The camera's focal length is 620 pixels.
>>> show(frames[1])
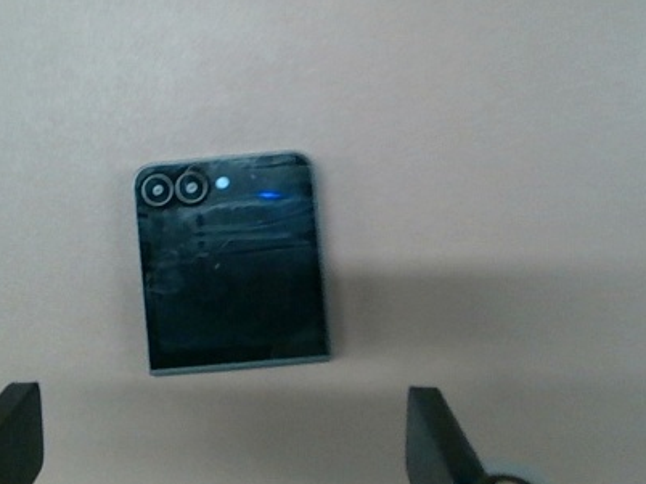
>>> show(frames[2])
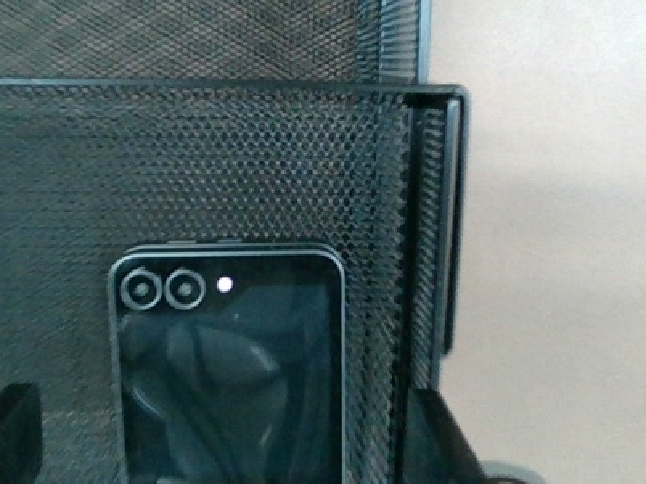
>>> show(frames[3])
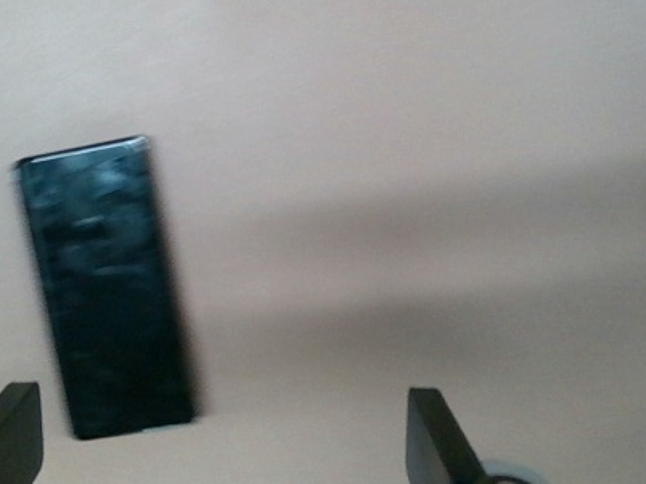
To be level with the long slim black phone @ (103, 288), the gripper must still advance 17 centimeters.
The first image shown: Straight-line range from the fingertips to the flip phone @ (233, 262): 8 centimeters.
